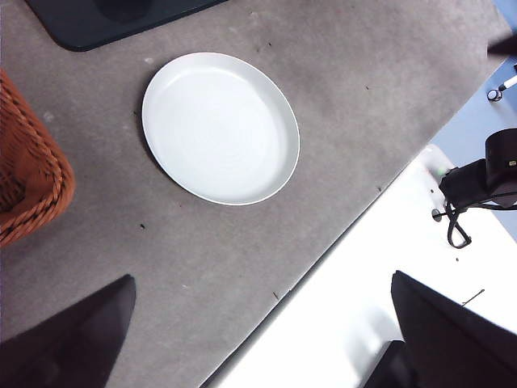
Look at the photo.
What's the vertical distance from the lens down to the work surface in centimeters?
37.1
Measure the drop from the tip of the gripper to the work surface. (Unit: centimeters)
25.7
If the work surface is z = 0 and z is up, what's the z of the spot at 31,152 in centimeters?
5.3
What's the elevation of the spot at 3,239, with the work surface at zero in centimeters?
6.1
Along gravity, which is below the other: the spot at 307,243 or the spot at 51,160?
spot at 307,243
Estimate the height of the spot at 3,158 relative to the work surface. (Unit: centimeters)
1.7
